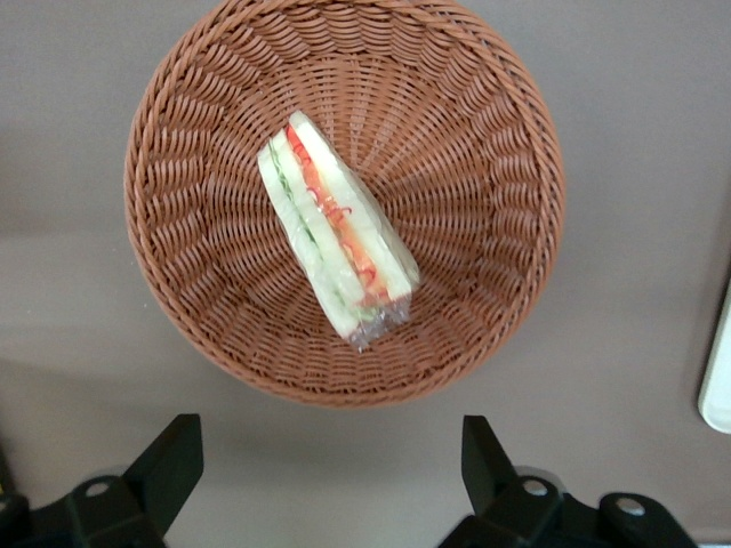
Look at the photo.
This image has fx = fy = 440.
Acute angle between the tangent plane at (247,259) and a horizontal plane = 5 degrees
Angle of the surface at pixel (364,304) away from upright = 75 degrees
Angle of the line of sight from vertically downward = 20 degrees
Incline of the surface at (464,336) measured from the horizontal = 59 degrees
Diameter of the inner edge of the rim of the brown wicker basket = 10.8 inches
